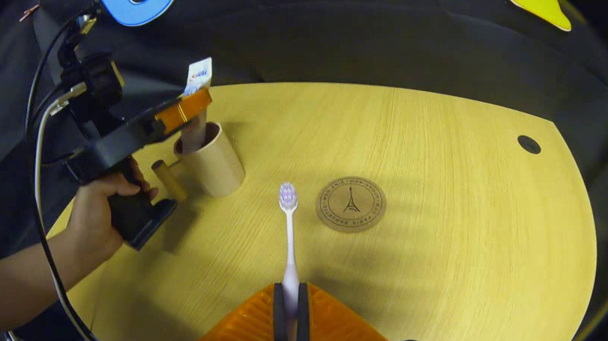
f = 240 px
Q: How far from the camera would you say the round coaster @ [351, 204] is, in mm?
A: Close to 308 mm.
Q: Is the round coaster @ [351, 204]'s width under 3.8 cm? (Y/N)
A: N.
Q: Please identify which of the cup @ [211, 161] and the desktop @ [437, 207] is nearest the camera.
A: It's the desktop.
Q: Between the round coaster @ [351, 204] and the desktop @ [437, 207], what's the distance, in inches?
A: About 4.7 in, straight-line.
